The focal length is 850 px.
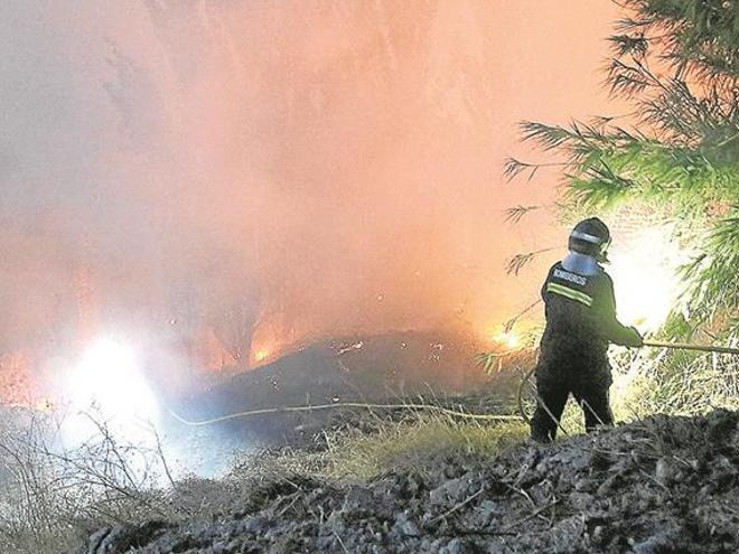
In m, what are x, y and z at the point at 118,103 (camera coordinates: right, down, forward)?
(-6.36, -4.39, 21.26)

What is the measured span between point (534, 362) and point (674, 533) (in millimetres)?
5808

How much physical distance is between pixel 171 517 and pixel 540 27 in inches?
504

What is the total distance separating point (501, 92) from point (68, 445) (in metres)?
11.6

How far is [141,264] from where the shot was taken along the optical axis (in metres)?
20.7

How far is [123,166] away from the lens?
68.9 ft

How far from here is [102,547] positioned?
14.9 ft

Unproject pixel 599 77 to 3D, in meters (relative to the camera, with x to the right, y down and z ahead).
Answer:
(4.00, -3.46, 14.82)

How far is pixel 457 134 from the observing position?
17.9 m

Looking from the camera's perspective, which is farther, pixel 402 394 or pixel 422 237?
pixel 422 237

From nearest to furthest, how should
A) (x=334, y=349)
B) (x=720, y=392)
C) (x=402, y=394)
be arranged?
(x=720, y=392) < (x=402, y=394) < (x=334, y=349)

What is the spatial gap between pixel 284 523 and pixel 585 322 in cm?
301

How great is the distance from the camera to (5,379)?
69.0 feet

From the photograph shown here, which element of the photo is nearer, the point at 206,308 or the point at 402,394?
the point at 402,394

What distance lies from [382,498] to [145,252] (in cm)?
1763

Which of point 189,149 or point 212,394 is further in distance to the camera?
point 189,149

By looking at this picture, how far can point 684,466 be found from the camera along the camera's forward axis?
3.82m

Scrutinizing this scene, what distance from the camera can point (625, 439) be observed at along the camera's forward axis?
4.20 meters

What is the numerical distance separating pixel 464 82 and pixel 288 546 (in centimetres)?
1524

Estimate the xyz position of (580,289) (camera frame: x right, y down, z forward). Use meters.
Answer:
(1.52, 0.09, 6.16)

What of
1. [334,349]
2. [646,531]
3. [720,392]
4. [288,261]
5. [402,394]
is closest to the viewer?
[646,531]

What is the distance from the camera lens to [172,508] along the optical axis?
20.7ft

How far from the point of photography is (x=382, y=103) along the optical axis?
60.7ft
